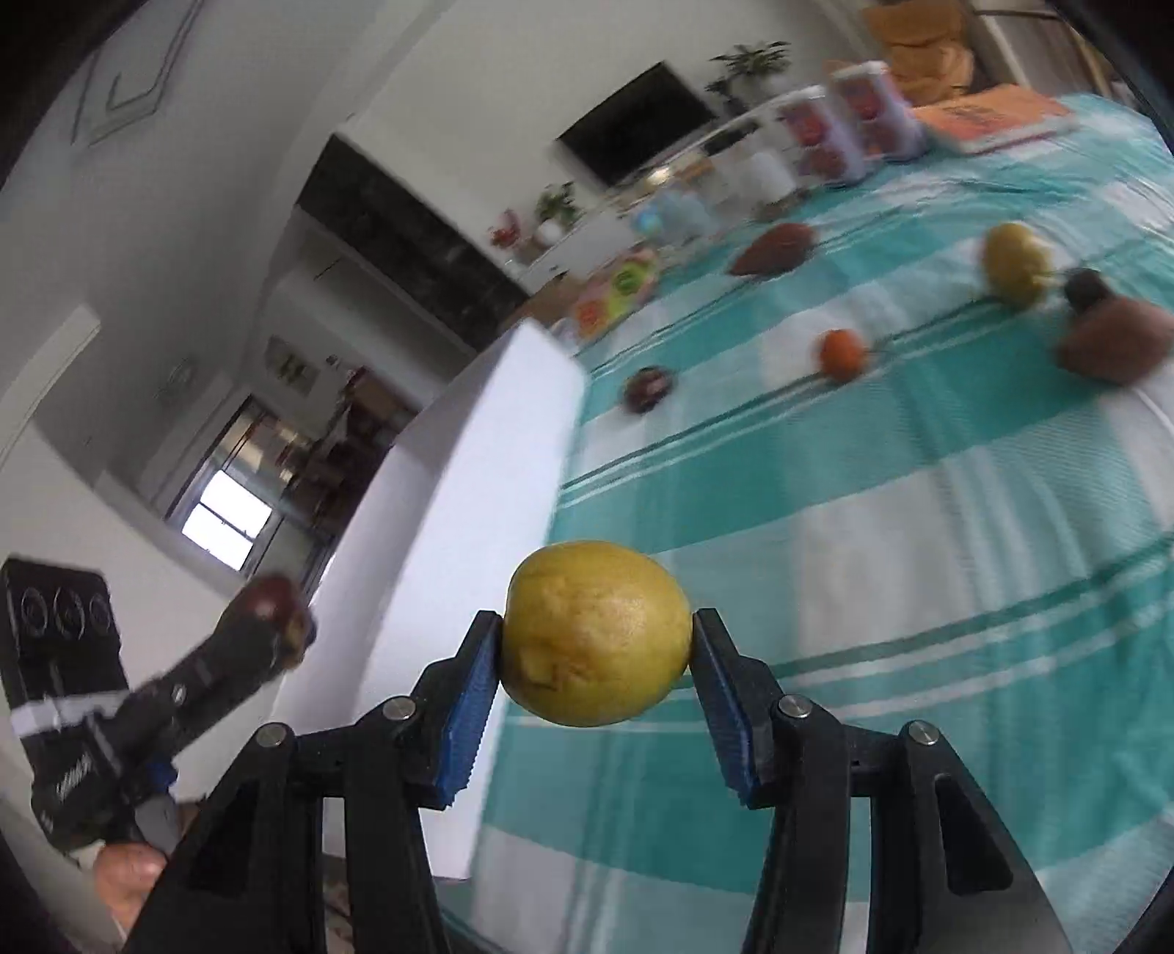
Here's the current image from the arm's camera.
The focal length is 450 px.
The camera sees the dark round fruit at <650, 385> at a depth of 35 cm.
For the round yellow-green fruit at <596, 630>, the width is 5 cm.
